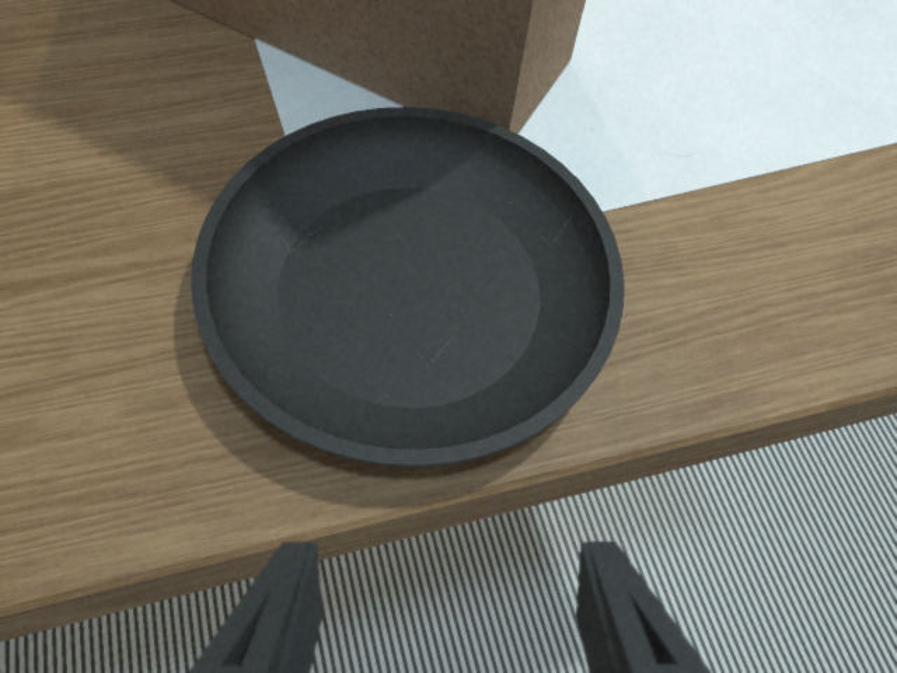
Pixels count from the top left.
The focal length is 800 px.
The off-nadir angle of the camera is 30 deg.
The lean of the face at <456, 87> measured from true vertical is 0 deg.
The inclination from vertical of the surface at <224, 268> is 48 deg.
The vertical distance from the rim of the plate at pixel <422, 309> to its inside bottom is 0.6 in.
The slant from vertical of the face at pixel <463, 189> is 71 deg.
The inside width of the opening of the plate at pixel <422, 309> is 5.3 in.
